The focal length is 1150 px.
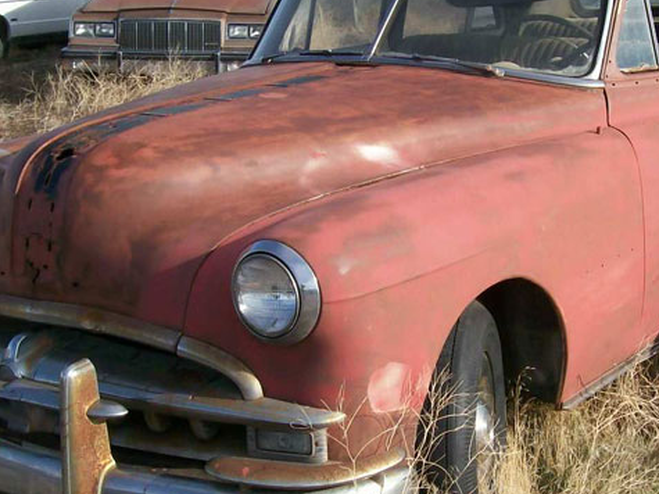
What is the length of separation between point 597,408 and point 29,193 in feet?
6.70

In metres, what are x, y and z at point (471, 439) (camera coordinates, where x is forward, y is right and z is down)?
(3.12, 0.39, 0.52)

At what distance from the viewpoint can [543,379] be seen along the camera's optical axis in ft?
11.6

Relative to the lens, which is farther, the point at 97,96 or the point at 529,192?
the point at 97,96

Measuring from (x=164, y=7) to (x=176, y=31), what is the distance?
1.04 ft

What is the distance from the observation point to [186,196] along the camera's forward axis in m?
3.21

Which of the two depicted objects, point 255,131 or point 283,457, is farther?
point 255,131

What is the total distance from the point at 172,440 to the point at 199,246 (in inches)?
20.0

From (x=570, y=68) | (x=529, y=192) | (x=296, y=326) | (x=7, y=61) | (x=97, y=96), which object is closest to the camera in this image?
(x=296, y=326)

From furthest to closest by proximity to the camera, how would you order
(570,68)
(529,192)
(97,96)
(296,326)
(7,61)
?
(7,61)
(97,96)
(570,68)
(529,192)
(296,326)

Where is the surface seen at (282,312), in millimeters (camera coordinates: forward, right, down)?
(2762, -113, 158)

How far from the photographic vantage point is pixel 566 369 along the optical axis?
3.48 m

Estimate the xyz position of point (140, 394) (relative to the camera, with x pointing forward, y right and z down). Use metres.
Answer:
(2.91, -0.47, 0.37)

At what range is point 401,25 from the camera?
4244 mm

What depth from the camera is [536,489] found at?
11.7ft

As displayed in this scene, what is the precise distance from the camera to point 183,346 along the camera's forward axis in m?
2.87

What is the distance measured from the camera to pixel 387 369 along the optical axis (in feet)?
9.34

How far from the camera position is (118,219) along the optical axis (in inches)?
124

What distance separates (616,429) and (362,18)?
5.87ft

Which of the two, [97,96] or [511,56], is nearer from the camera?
[511,56]

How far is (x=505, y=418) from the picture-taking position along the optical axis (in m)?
3.44

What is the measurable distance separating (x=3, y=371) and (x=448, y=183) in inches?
51.8

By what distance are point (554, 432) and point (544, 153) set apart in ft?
3.12
